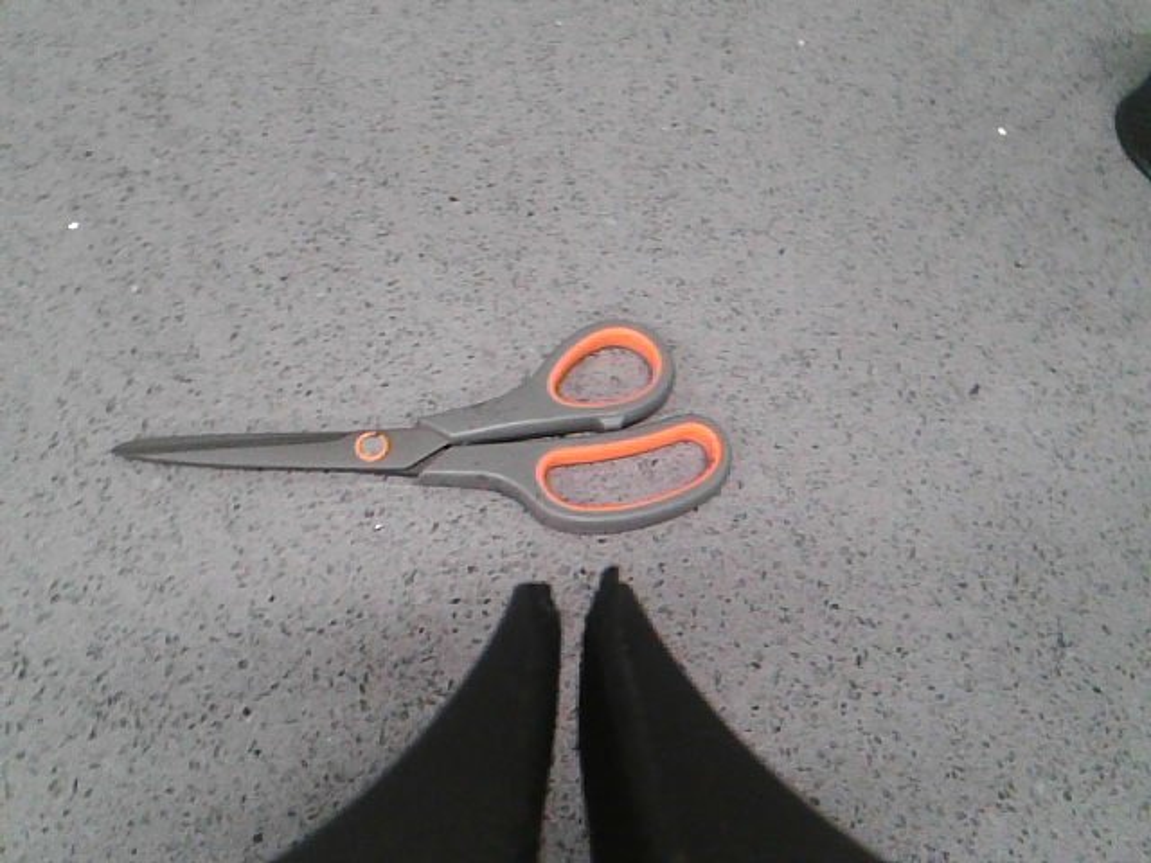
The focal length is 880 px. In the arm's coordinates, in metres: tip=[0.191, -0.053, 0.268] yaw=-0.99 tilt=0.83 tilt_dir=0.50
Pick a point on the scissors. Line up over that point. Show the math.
Scissors: pixel (500, 444)
Where the gripper would land: (506, 755)
Gap right in the image: about -0.008 m
Gap up in the image: about 0.095 m
Image right, in the arm's axes = (cos(yaw), sin(yaw)) = (cos(-0.99), sin(-0.99)) = (0.549, -0.836)
Image up, in the arm's axes = (-sin(yaw), cos(yaw)) = (0.836, 0.549)
Move = gap right * image right + gap up * image up = -0.008 * (0.549, -0.836) + 0.095 * (0.836, 0.549) = (0.075, 0.059) m
Target = tip + move = (0.191, -0.053) + (0.075, 0.059) = (0.266, 0.006) m
Length of the move = sqrt(0.075^2 + 0.059^2) = 0.095 m
Already lined up (within 0.02 m)? 0.095 >= 0.02, so no
